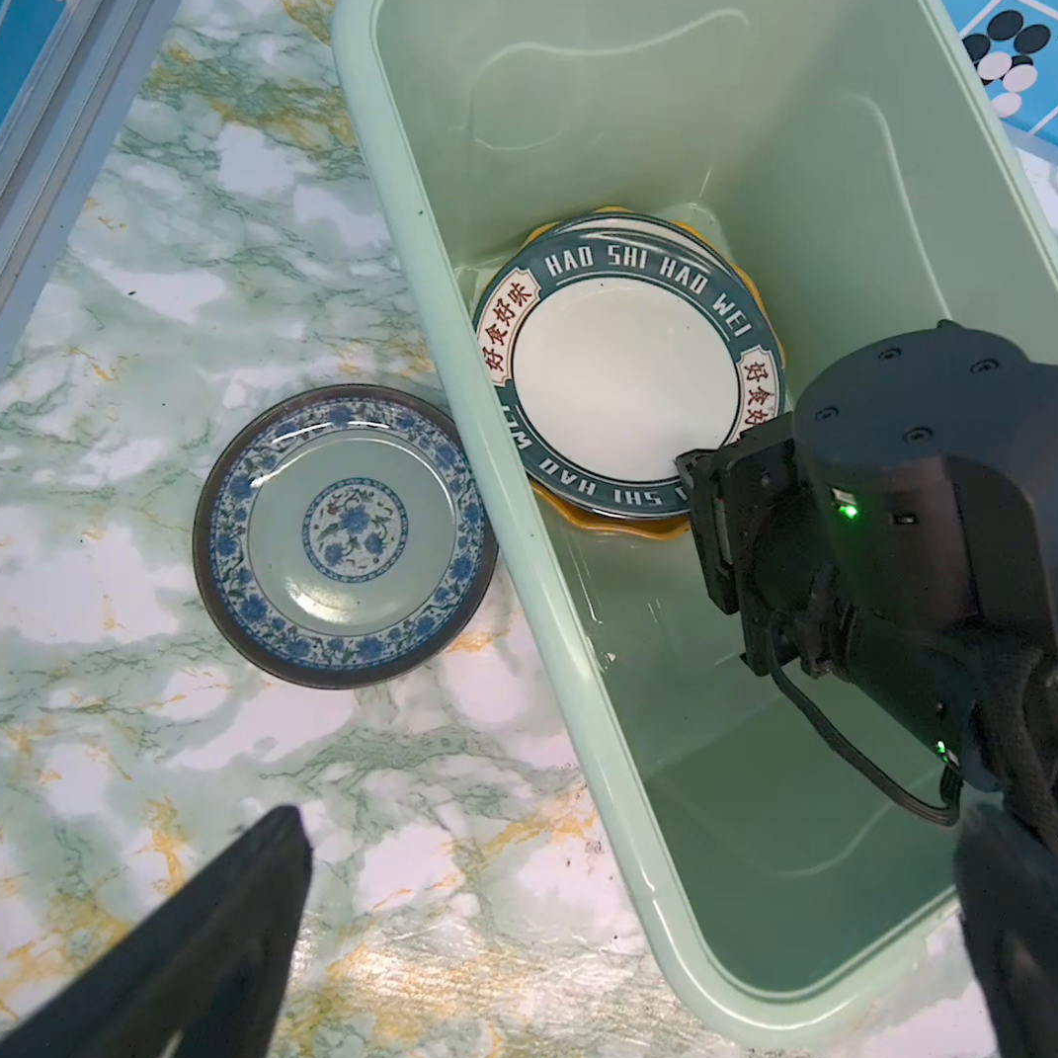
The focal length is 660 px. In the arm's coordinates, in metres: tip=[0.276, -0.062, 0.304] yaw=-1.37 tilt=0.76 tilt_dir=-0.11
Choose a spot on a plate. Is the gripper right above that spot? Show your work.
Plate: at (341, 529)
Where the gripper would land: (471, 695)
Error right in the picture ≈ -0.076 m
Error up in the picture ≈ 0.084 m
Picture right, in the arm's axes = (cos(yaw), sin(yaw)) = (cos(-1.37), sin(-1.37)) = (0.199, -0.980)
Picture up, in the arm's axes = (-sin(yaw), cos(yaw)) = (0.980, 0.199)
Move = error right · picture right + error up · picture up = -0.076 · (0.199, -0.980) + 0.084 · (0.980, 0.199) = (0.067, 0.091) m
Target = tip + move = (0.276, -0.062) + (0.067, 0.091) = (0.343, 0.029) m
Length of the move = √(0.067² + 0.091²) = 0.113 m
Lined up (within 0.02 m)? 0.113 ≥ 0.02, so no
